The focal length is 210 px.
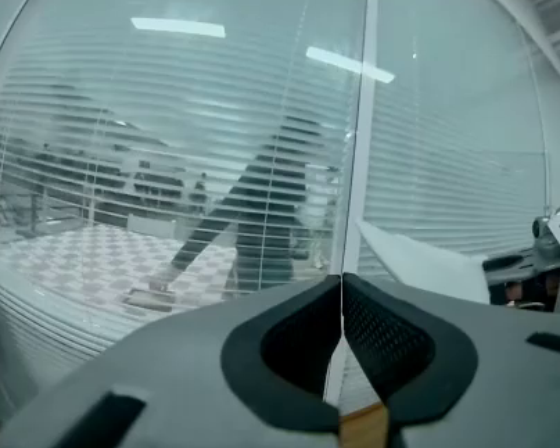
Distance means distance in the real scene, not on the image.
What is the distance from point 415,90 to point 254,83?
40.4 cm

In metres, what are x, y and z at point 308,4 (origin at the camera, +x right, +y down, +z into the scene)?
(0.034, -0.505, 0.322)

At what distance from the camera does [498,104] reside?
1.332 feet

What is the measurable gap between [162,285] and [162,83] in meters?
0.378

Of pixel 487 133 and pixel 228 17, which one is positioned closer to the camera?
pixel 228 17

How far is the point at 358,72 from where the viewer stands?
1.188ft

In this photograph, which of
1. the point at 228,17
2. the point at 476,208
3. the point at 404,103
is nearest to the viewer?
the point at 228,17

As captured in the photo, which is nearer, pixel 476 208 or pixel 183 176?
pixel 183 176

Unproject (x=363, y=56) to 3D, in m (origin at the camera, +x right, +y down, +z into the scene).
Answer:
(0.176, -0.379, 0.348)

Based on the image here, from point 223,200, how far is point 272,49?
32.2 cm

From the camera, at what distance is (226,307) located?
0.090m

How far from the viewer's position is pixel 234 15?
31.9 centimetres

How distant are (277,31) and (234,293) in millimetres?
548

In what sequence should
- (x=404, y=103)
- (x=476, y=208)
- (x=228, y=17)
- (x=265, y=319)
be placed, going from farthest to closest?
(x=476, y=208), (x=404, y=103), (x=228, y=17), (x=265, y=319)

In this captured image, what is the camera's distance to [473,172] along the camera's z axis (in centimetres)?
43.5

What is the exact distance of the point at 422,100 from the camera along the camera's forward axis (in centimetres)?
38.9

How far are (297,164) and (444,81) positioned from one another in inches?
20.20

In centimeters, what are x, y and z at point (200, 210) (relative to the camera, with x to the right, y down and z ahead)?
(-14.5, -2.2, 38.9)

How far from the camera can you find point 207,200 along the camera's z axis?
388 mm

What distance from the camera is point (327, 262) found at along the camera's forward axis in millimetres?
430

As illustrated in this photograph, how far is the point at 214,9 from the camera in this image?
0.311 meters

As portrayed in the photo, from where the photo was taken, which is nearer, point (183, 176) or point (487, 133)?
point (183, 176)

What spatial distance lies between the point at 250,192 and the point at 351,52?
15.37 inches
